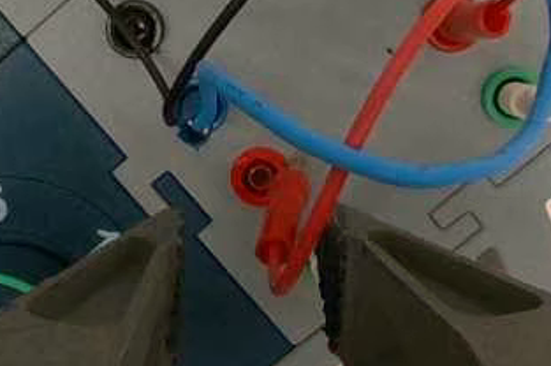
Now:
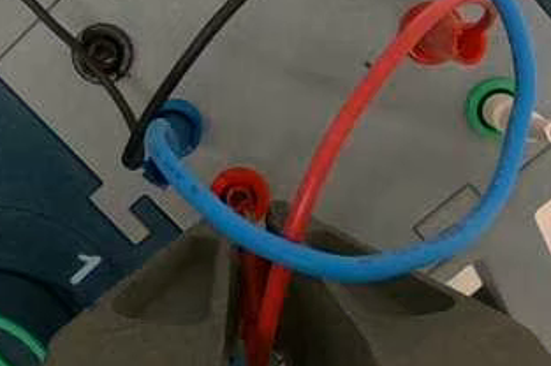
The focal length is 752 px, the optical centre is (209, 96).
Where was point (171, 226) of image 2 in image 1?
[190, 201]
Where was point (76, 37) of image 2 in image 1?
[115, 8]
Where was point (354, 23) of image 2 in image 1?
[378, 11]
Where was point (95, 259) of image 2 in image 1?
[115, 235]
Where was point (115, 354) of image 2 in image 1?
on the gripper
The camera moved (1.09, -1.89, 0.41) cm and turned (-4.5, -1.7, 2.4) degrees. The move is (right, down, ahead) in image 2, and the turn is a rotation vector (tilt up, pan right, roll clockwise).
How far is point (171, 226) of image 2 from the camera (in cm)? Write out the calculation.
Match in image 1: (190, 201)
Lens distortion: small
Corrected for the turn = (190, 201) rotated by (4.5, 1.7, -2.4) degrees = (216, 142)
Shift in y = 142 − 226 = -84 px
Pixels from centre = 142 − 96 = 46 px
Depth = (focal length × move down − pixels from centre × move ahead) / shift = (752 × (-1.89) − 46 × 0.41) / (-84) = (-1421.28 − 18.86) / (-84) = -1440.14 / (-84) = 17.1 cm
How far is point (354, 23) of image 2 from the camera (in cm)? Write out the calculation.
Match in image 1: (378, 11)
Lens distortion: small
Corrected for the turn = (378, 11) rotated by (4.5, 1.7, -2.4) degrees = (399, -58)
Shift in y = -58 − 23 = -81 px
Pixels from centre = -58 − 96 = -154 px
Depth = (focal length × move down − pixels from centre × move ahead) / shift = (752 × (-1.89) − (-154) × 0.41) / (-81) = (-1421.28 − (-63.14)) / (-81) = -1358.14 / (-81) = 16.8 cm
